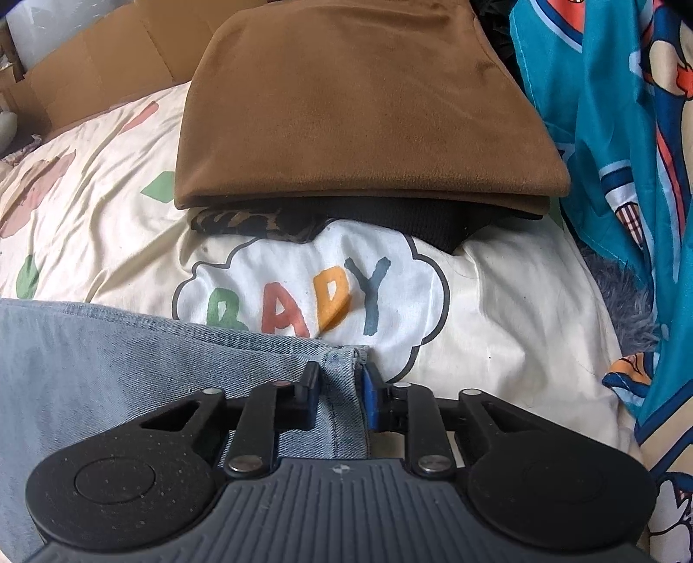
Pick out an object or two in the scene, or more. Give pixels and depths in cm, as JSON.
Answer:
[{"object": "folded brown cloth", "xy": [359, 108], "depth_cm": 18.3}, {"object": "light denim garment", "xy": [108, 359], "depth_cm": 16.5}, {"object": "cream printed bedsheet", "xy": [497, 312], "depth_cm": 17.5}]

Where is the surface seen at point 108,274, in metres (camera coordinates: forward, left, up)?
(0.201, 0.181, 0.016)

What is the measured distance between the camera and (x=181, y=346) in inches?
6.67

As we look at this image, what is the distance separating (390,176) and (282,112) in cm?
9.0

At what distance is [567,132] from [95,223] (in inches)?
18.42

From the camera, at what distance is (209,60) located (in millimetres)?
207

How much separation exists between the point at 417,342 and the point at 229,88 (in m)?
0.23

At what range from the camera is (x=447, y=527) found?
1.66 inches

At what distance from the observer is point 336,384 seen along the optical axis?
145mm

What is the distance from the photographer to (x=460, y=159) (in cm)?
16.9

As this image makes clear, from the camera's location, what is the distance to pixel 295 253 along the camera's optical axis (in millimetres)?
212

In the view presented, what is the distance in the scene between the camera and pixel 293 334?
18.9cm

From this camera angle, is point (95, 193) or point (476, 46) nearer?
point (476, 46)

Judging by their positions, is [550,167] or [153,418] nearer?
[153,418]

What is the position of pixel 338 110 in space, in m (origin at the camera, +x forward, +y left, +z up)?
(0.185, 0.002, 0.121)

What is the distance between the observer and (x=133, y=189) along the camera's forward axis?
280 mm

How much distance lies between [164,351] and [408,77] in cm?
24.5
